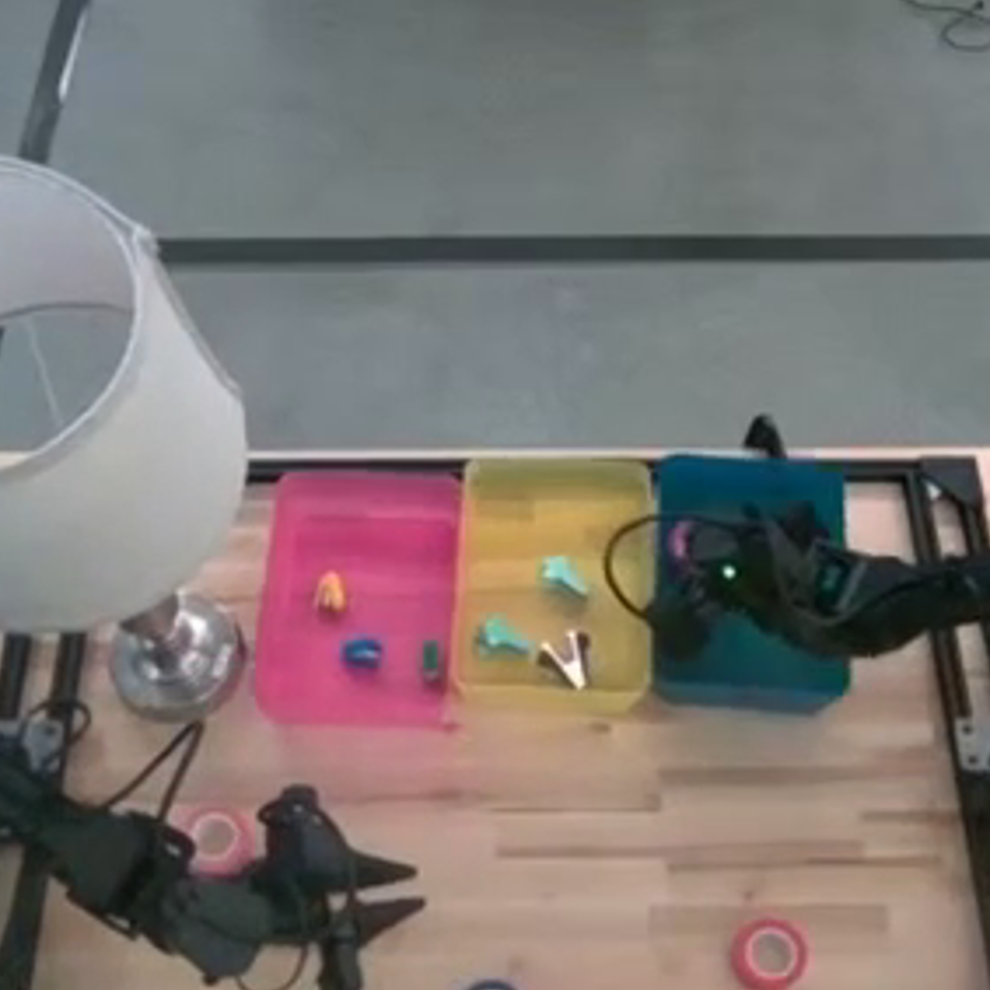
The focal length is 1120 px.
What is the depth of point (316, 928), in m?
0.86
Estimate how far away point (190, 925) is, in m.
0.75
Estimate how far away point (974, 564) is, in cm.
79.1
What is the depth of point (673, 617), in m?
1.01
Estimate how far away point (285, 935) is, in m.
0.85
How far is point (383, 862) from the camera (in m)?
0.91
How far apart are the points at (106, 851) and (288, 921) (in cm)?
14.7
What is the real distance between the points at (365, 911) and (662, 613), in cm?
37.7
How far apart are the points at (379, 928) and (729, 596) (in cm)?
41.9
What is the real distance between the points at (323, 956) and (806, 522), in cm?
57.1
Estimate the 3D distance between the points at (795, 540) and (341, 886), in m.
0.51
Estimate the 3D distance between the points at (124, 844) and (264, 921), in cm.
11.9
